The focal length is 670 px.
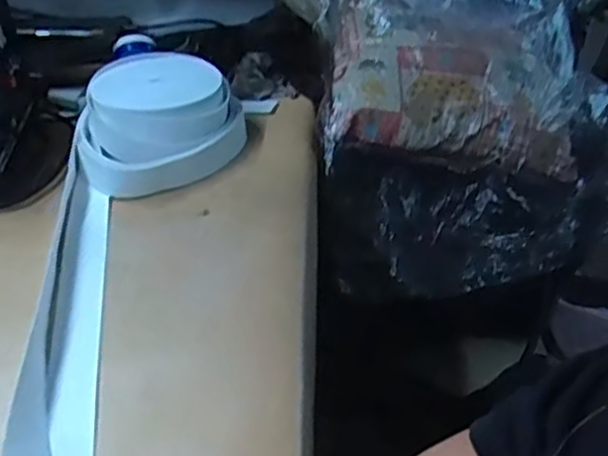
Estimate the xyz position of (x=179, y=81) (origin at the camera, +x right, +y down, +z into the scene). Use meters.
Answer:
(-0.114, -0.136, 0.637)

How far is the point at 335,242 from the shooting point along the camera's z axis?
0.691 meters

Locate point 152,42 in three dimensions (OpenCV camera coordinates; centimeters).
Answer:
(-14.8, -18.5, 68.4)

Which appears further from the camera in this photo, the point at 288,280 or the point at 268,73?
the point at 268,73

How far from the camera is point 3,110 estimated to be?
22.86 inches

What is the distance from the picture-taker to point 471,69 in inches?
28.31

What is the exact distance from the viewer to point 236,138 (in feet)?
2.129

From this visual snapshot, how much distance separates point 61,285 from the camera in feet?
1.695

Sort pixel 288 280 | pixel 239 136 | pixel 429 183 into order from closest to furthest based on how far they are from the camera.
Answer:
pixel 288 280 → pixel 239 136 → pixel 429 183

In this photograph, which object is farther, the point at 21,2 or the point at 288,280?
the point at 21,2

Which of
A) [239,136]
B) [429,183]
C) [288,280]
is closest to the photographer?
[288,280]

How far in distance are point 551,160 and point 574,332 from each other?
1.627 feet

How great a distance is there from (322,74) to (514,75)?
0.214 metres

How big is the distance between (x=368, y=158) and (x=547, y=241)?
0.226 meters

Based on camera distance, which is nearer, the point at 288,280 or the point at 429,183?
the point at 288,280

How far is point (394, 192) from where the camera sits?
733 millimetres

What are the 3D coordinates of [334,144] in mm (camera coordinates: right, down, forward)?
(33, -85, 677)

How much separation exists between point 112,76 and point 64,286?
0.219 m

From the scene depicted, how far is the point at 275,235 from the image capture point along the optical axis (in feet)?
1.845

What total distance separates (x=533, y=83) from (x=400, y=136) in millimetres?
174

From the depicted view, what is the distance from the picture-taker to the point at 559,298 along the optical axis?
46.58 inches

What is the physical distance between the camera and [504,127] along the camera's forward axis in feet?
2.279

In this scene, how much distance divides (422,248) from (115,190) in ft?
1.107
